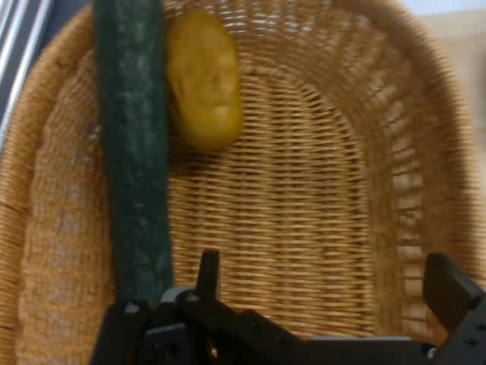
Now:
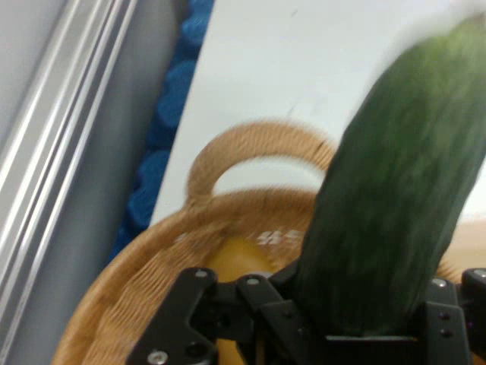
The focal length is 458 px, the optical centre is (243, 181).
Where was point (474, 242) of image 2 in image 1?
[447, 34]
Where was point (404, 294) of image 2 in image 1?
moved
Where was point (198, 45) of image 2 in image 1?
out of view
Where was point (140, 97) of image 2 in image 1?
out of view
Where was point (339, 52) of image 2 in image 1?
out of view
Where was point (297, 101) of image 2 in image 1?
out of view
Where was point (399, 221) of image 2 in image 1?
moved
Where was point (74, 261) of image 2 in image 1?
hidden
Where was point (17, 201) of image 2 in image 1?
out of view
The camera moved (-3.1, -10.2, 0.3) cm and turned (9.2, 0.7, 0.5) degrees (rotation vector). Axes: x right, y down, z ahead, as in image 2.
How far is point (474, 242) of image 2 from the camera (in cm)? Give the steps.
Same point in image 1: (447, 34)
Lens distortion: small
Corrected for the turn = (447, 34) rotated by (-9.2, -0.7, -0.5) degrees = (432, 111)
Parallax in y = 111 - 242 = -131 px
Pixels from centre = 111 - 181 = -70 px
Depth = (focal length × move down - pixels from centre × move ahead) / parallax = (458 × (-10.2) - (-70) × 0.3) / (-131) = (-4671.6 - (-21)) / (-131) = -4650.6 / (-131) = 35.5 cm
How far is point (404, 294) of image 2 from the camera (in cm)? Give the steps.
Same point in image 1: it moved, so can't triangulate
Depth ≈ 11.1 cm
